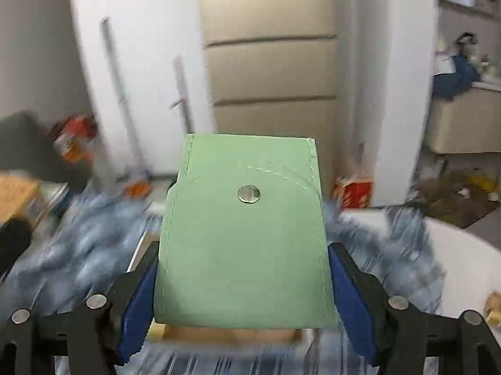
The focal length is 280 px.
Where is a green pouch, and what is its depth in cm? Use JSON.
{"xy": [243, 259], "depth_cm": 10.5}
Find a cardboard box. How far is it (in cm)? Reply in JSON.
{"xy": [7, 197], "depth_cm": 10.8}
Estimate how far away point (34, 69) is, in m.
2.24
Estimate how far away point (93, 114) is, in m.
3.15
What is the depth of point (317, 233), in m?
0.11
